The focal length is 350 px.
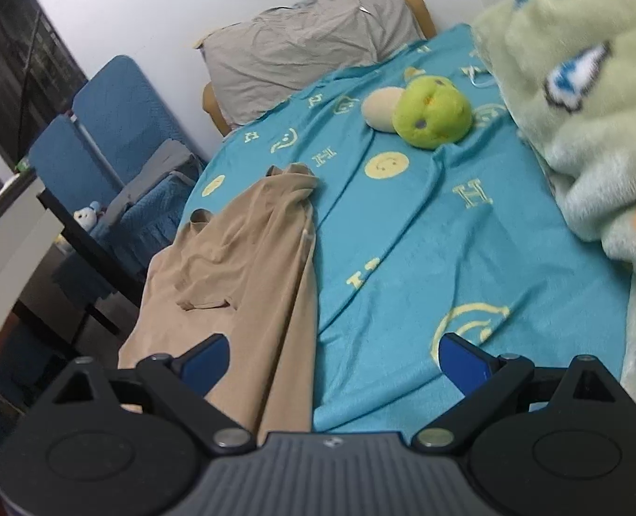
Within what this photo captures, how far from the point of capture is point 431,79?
466 mm

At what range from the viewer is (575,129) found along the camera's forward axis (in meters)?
0.188

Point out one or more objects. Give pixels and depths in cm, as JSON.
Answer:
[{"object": "pale green fleece blanket", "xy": [610, 129], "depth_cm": 14.9}, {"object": "green plush toy", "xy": [432, 114], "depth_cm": 45.4}, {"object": "sheet", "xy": [423, 246], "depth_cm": 35.6}, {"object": "grey pillow", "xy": [306, 44], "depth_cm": 91.2}]

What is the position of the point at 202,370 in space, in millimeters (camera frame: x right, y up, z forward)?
(-39, -37, 108)

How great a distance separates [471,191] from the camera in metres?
0.397

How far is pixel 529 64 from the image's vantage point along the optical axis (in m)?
0.237

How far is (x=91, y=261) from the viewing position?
867 mm

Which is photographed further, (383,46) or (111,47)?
(111,47)

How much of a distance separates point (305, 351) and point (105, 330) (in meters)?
1.666

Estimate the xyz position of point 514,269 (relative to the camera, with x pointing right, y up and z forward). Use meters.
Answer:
(0.186, -0.010, 0.294)

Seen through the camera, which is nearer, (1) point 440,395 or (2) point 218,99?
(1) point 440,395

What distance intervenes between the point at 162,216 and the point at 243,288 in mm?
849

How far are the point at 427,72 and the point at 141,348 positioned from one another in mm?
813

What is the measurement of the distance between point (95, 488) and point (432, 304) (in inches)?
11.72

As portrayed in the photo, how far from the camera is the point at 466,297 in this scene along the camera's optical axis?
0.950 feet

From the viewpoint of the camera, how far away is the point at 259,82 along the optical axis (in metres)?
0.980

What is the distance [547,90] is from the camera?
8.52 inches

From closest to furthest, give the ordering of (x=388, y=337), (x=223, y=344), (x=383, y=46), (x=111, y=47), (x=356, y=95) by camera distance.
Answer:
(x=223, y=344), (x=388, y=337), (x=356, y=95), (x=383, y=46), (x=111, y=47)
